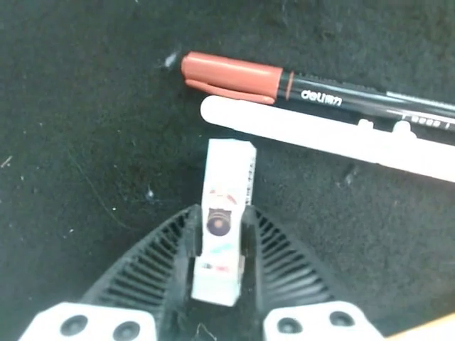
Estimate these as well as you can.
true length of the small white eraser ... 6 cm
